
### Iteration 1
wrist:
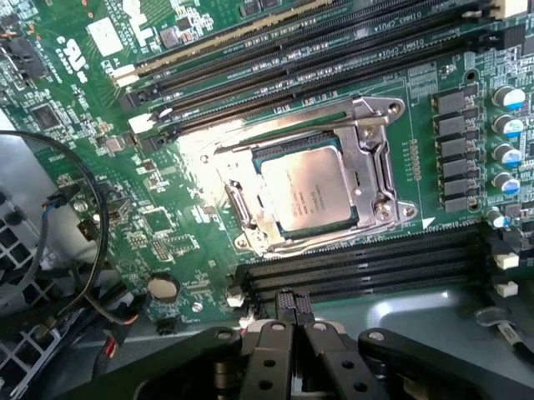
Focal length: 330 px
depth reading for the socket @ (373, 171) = 16 cm
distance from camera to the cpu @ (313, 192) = 16 cm
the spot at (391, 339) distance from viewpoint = 10 cm

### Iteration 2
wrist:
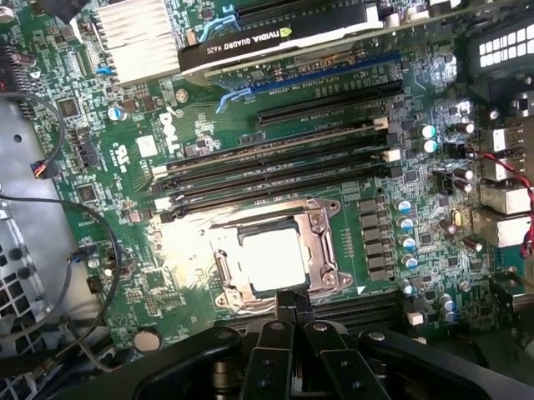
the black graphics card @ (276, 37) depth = 14 cm

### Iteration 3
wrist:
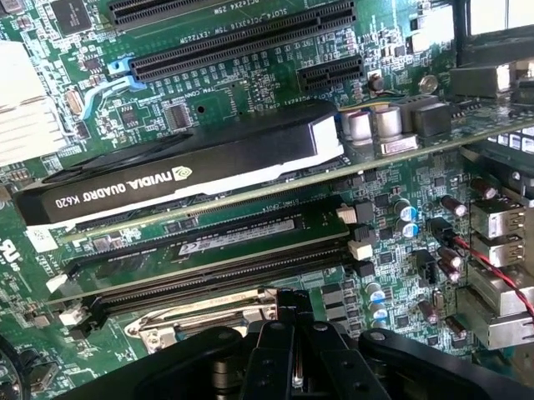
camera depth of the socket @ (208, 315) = 18 cm
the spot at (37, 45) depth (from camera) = 13 cm

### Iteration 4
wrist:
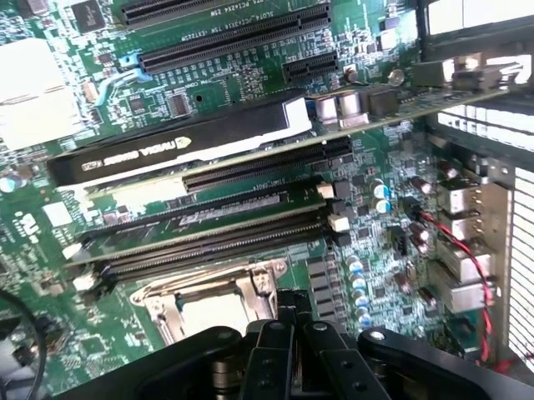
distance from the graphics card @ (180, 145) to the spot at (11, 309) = 20 cm
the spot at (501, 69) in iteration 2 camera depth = 17 cm
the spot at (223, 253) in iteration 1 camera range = 20 cm
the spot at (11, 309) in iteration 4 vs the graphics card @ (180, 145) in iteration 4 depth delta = 11 cm
